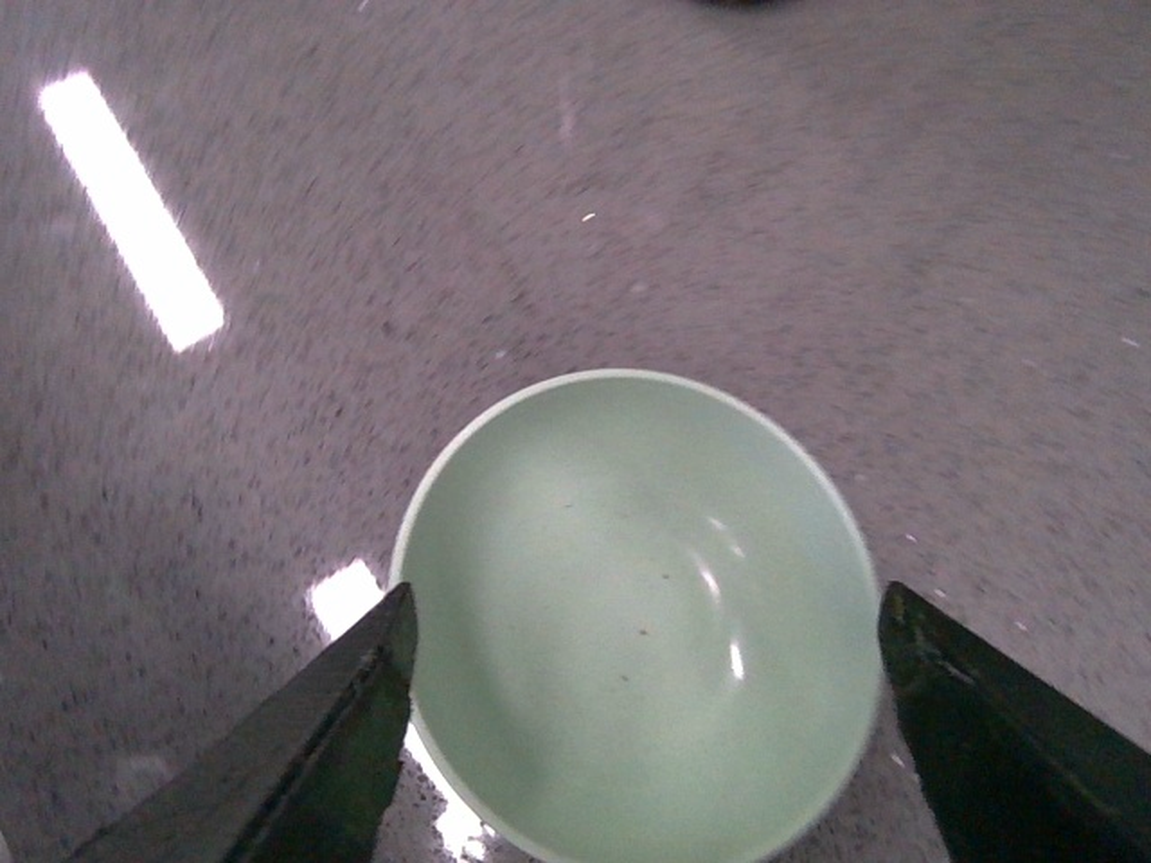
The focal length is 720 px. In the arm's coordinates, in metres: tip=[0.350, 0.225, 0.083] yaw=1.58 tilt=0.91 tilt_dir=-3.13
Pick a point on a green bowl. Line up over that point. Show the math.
Green bowl: pixel (639, 612)
Where the gripper would land: (594, 674)
Gap right in the picture ≈ 0.014 m
Gap up in the picture ≈ 0.020 m
Picture right, in the arm's axes = (cos(yaw), sin(yaw)) = (cos(1.58), sin(1.58)) = (-0.009, 1.000)
Picture up, in the arm's axes = (-sin(yaw), cos(yaw)) = (-1.000, -0.009)
Move = gap right × picture right + gap up × picture up = 0.014 × (-0.009, 1.000) + 0.020 × (-1.000, -0.009) = (-0.020, 0.014) m
New position = tip + move = (0.350, 0.225) + (-0.020, 0.014) = (0.330, 0.239) m
Distance to move = √((-0.020)² + 0.014²) = 0.024 m
Lined up before the move (within 0.02 m)? 0.024 ≥ 0.02, so no
